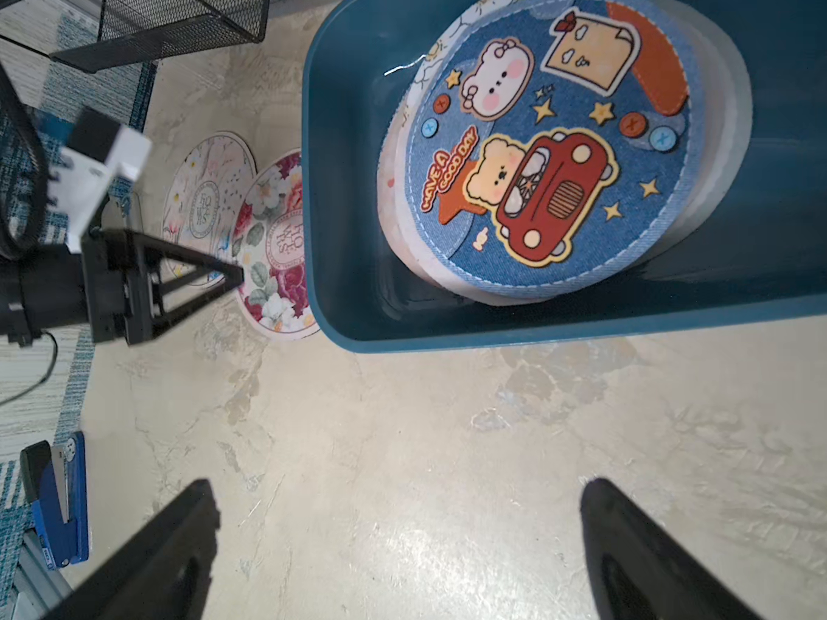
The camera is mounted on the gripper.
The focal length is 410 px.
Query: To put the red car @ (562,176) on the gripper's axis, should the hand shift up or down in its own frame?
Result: up
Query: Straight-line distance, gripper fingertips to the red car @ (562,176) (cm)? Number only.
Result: 20.8
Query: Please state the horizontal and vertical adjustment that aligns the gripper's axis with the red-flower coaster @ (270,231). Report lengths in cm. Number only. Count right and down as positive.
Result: (-13.9, 6.5)
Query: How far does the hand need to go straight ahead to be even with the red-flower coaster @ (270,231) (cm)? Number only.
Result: 34.2
